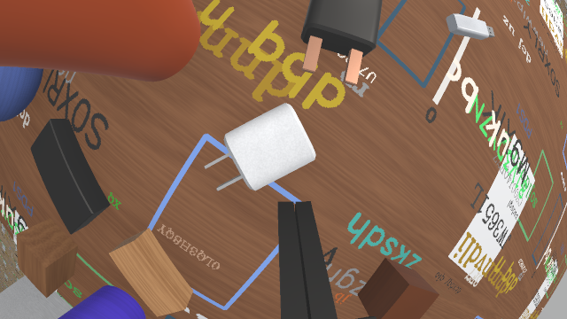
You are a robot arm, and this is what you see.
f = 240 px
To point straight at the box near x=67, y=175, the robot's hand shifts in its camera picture up.
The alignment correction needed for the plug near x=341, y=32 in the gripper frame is 0.022 m to the right and 0.086 m up.
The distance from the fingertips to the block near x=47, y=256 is 0.175 m.
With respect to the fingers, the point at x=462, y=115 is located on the right.
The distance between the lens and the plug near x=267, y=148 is 0.108 m.
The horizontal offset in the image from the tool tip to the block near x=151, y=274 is 0.082 m to the left.
